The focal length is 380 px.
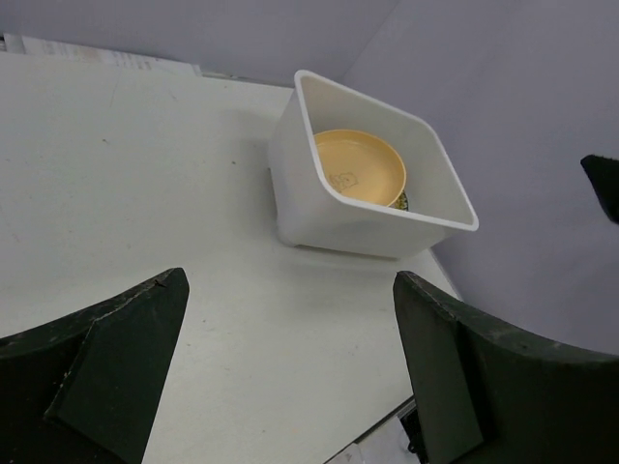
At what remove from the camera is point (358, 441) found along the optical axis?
0.519 metres

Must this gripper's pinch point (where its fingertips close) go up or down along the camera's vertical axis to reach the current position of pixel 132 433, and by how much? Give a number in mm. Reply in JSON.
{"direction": "down", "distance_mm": 39}

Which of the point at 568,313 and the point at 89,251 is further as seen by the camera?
the point at 568,313

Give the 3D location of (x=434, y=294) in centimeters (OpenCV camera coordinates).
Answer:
(3.9, 1.7, 11.3)

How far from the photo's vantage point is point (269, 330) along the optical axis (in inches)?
21.14

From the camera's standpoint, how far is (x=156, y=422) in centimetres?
40.7

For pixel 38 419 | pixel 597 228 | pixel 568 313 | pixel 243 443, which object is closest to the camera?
pixel 38 419

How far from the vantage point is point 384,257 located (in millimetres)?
750

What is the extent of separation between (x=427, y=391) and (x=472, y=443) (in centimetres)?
3.0

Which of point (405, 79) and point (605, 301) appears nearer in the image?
point (605, 301)

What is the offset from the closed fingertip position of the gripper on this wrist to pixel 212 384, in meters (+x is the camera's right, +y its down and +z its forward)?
(-0.104, 0.164, 0.309)

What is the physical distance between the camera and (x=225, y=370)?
0.475 meters

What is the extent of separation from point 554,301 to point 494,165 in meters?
0.291

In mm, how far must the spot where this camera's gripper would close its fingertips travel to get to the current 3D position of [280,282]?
443

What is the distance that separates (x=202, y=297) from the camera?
51.0 cm

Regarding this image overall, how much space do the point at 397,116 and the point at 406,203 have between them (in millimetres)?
175

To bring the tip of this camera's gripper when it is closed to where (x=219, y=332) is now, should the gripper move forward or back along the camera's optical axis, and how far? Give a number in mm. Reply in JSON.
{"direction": "forward", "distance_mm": 348}

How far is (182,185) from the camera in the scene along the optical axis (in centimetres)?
58.9

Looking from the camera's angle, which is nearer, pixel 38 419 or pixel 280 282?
pixel 38 419

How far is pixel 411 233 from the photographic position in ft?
2.065

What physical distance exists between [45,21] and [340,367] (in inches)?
27.68

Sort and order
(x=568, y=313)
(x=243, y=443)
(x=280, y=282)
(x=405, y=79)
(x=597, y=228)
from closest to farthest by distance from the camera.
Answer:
(x=243, y=443) < (x=280, y=282) < (x=597, y=228) < (x=568, y=313) < (x=405, y=79)

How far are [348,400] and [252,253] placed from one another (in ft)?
0.846

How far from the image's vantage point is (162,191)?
563 mm

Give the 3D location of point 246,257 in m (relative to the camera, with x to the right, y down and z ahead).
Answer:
(-0.085, 0.034, 0.581)

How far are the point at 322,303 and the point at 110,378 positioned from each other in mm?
529

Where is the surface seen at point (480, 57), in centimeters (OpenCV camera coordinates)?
(36.1, -36.1, 76.1)
